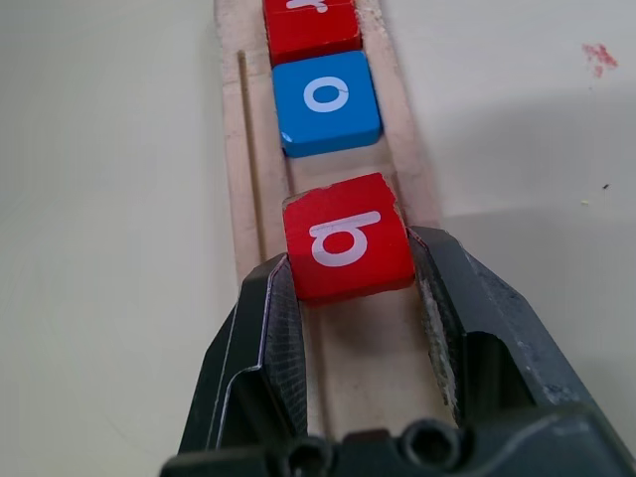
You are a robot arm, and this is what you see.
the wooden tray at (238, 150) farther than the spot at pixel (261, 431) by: 60 millimeters
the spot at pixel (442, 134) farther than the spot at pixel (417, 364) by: 24 millimeters
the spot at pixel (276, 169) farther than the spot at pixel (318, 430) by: 21 millimeters
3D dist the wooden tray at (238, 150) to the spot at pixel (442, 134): 66 millimeters
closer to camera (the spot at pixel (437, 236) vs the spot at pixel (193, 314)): the spot at pixel (437, 236)
